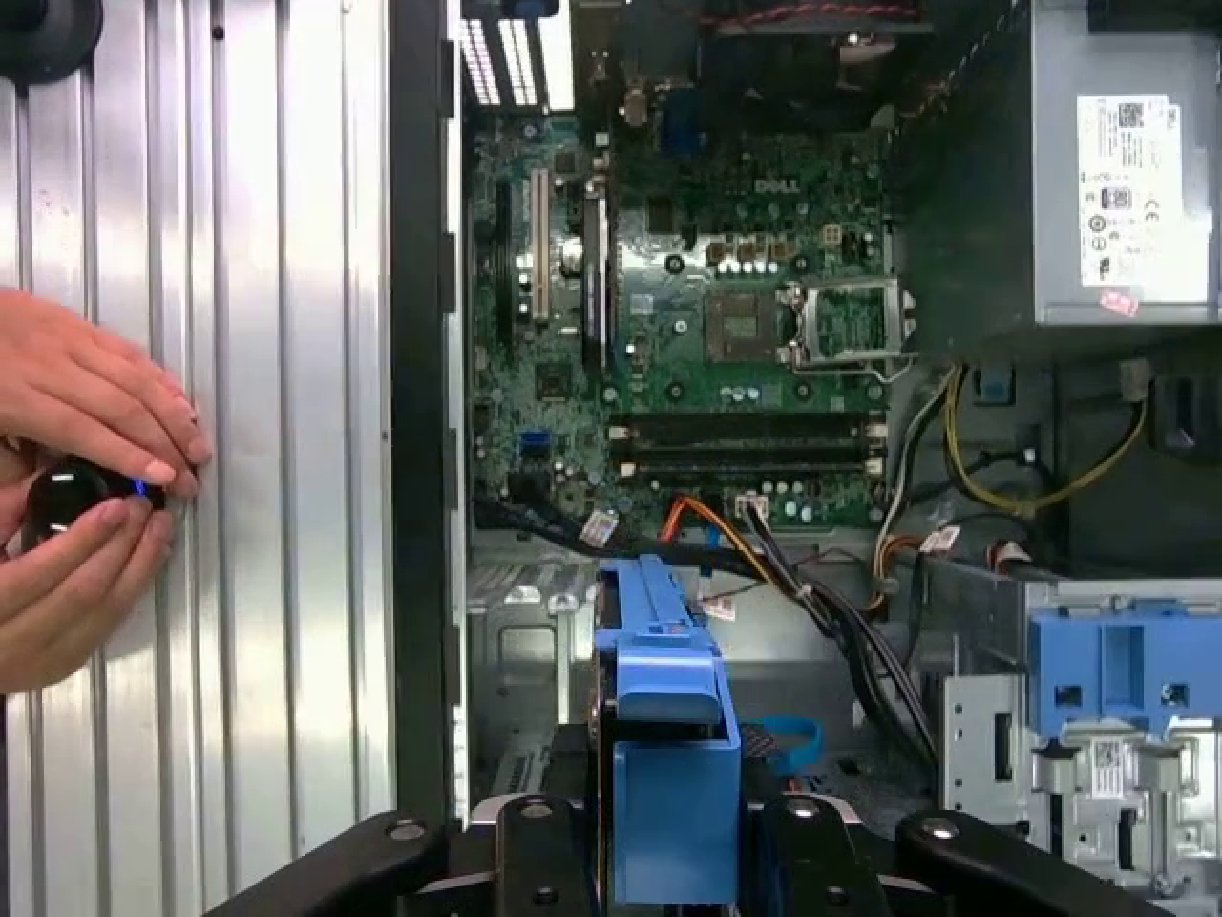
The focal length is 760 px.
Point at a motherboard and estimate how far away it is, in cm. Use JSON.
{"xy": [690, 323], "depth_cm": 44.6}
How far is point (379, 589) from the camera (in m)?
0.46
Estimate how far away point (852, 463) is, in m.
0.44
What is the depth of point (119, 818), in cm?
46.0
